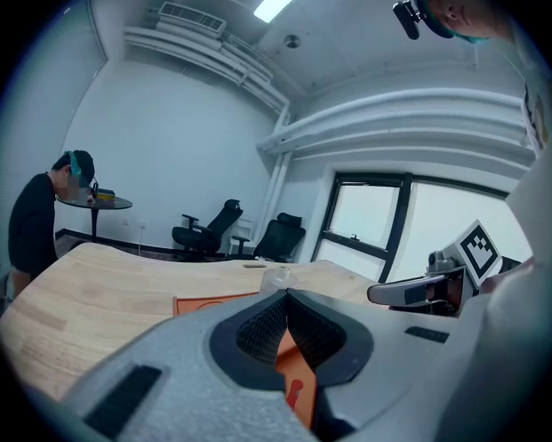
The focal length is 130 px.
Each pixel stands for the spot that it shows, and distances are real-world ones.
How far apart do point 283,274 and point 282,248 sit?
1345 millimetres

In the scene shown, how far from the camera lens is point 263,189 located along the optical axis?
2329mm

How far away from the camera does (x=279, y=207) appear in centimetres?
217.7

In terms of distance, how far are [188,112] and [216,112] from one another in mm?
403

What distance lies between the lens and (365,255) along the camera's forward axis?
1.312 m

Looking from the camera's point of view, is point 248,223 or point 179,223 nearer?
point 179,223

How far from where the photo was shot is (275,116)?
2.148m

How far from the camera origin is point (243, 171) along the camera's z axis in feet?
6.745

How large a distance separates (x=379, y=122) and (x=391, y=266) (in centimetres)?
135.7

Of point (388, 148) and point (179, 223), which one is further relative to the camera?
point (179, 223)

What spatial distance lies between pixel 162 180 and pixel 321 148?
7.138 ft

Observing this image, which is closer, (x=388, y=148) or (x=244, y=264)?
(x=244, y=264)

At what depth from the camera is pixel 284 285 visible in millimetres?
207

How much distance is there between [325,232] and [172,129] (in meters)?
2.491

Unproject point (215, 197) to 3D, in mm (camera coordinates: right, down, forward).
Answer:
(-897, -344, 1898)

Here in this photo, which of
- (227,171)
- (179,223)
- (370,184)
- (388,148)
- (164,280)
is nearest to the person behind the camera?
(164,280)

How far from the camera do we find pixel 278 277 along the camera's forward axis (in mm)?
221

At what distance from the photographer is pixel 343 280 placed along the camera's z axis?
66.2 centimetres

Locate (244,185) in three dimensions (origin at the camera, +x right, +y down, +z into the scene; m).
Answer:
(-0.505, -0.578, 2.124)

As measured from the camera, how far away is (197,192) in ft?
5.705

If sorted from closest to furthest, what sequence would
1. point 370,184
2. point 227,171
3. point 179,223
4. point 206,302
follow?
point 206,302 → point 370,184 → point 179,223 → point 227,171

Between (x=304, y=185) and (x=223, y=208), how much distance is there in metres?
1.240

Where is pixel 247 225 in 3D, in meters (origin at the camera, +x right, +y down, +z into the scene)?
(-0.487, 0.076, 2.280)
